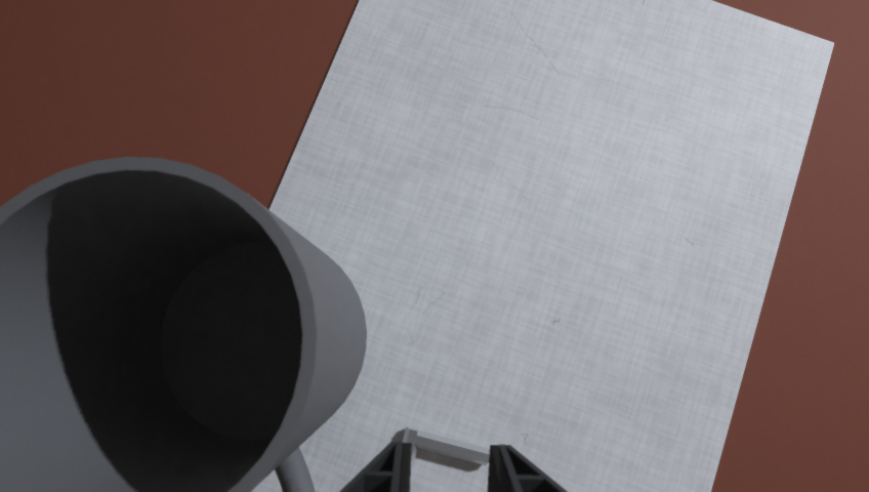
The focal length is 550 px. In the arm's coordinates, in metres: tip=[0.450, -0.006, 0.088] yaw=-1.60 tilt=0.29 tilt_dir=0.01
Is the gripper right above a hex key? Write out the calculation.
Hex key: at (445, 446)
Spot straight below the gripper: (442, 426)
Error right in the picture: about 0.001 m
Error up in the picture: about -0.007 m
Picture right, in the arm's axes = (cos(yaw), sin(yaw)) = (cos(-1.60), sin(-1.60)) = (-0.029, -1.000)
Picture up, in the arm's axes = (-sin(yaw), cos(yaw)) = (1.000, -0.029)
Move = error right * picture right + error up * picture up = 0.001 * (-0.029, -1.000) + (-0.007) * (1.000, -0.029) = (-0.007, -0.001) m
New position = tip + move = (0.450, -0.006) + (-0.007, -0.001) = (0.443, -0.007) m
Length of the move = sqrt((-0.007)^2 + (-0.001)^2) = 0.007 m
Lined up (within 0.02 m)? 0.007 < 0.02, so yes
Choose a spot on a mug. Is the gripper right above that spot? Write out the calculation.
Mug: at (164, 334)
Spot straight below the gripper: (442, 426)
Error right in the picture: about -0.108 m
Error up in the picture: about 0.031 m
Picture right, in the arm's axes = (cos(yaw), sin(yaw)) = (cos(-1.60), sin(-1.60)) = (-0.029, -1.000)
Picture up, in the arm's axes = (-sin(yaw), cos(yaw)) = (1.000, -0.029)
Move = error right * picture right + error up * picture up = -0.108 * (-0.029, -1.000) + 0.031 * (1.000, -0.029) = (0.034, 0.107) m
New position = tip + move = (0.450, -0.006) + (0.034, 0.107) = (0.484, 0.101) m
Length of the move = sqrt(0.034^2 + 0.107^2) = 0.112 m
Lined up (within 0.02 m)? 0.112 >= 0.02, so no
